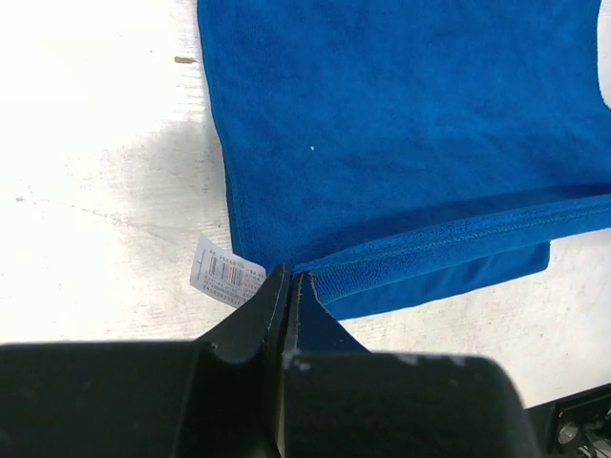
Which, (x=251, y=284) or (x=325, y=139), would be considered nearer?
(x=251, y=284)

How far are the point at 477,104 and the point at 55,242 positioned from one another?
30.4 centimetres

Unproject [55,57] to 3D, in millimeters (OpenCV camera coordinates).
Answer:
(-134, -95, 200)

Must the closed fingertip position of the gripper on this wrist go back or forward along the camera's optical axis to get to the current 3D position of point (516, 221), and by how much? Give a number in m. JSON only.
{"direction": "forward", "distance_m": 0.027}

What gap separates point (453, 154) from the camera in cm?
27.5

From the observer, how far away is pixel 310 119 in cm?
24.1

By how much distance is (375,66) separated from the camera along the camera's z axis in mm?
248

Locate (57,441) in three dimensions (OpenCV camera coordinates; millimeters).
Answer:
(-19, 16, 28)

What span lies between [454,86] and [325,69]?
0.334 feet

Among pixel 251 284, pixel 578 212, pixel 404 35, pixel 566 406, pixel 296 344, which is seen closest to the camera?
pixel 296 344

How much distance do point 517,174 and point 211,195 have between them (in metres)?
0.23

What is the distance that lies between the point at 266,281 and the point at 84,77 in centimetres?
17.2

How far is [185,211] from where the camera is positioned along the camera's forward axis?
24.4cm

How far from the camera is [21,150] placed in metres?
0.21

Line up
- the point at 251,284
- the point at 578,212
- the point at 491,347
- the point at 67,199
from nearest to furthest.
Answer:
the point at 251,284 → the point at 578,212 → the point at 67,199 → the point at 491,347

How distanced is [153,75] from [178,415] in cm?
22.8

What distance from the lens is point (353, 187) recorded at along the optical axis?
0.25 meters

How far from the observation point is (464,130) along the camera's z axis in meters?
0.28

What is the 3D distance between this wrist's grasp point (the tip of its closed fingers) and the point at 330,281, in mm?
17

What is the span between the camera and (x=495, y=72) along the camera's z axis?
0.919 ft

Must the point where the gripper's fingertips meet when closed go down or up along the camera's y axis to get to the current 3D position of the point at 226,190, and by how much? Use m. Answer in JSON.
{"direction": "up", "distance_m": 0.045}

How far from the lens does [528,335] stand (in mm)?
386

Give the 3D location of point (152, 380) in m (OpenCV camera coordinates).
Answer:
(-0.013, 0.012, 0.031)

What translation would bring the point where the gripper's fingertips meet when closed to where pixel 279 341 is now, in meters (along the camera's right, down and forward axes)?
(0.000, 0.006, -0.070)

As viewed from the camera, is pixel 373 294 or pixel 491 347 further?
pixel 491 347

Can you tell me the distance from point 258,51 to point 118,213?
0.429ft

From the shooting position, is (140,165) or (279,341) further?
(140,165)
